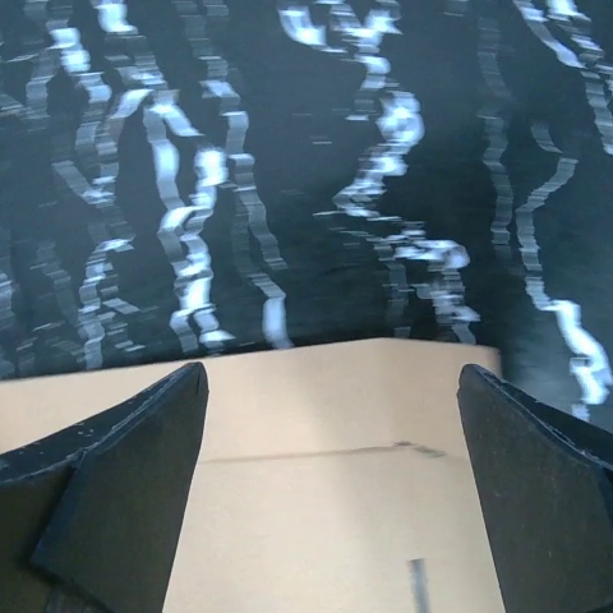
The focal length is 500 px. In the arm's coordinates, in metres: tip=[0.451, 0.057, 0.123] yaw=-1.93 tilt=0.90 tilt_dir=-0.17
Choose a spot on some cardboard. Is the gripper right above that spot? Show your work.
Cardboard: pixel (333, 482)
Spot straight below the gripper: (383, 351)
Offset right in the picture ≈ -0.028 m
Offset up in the picture ≈ -0.071 m
Picture right, in the arm's axes = (cos(yaw), sin(yaw)) = (cos(-1.93), sin(-1.93)) = (-0.352, -0.936)
Picture up, in the arm's axes = (-sin(yaw), cos(yaw)) = (0.936, -0.352)
Move = offset right × picture right + offset up × picture up = -0.028 × (-0.352, -0.936) + (-0.071) × (0.936, -0.352) = (-0.057, 0.051) m
New position = tip + move = (0.451, 0.057) + (-0.057, 0.051) = (0.394, 0.108) m
Length of the move = √((-0.057)² + 0.051²) = 0.076 m
Lined up (within 0.02 m)? 0.076 ≥ 0.02, so no
